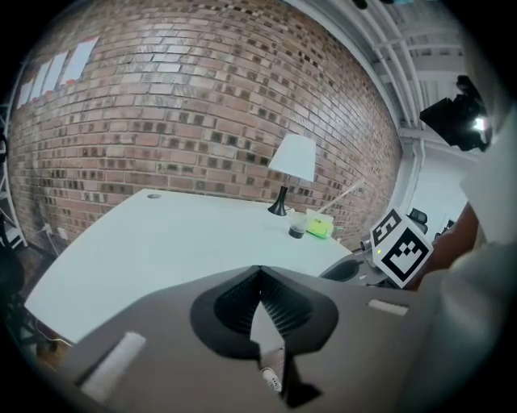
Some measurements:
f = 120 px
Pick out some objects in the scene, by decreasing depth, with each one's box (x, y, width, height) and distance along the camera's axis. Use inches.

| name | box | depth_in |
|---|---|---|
| table lamp | [268, 134, 48, 82] | 17.6 |
| plastic cup | [288, 212, 20, 27] | 15.4 |

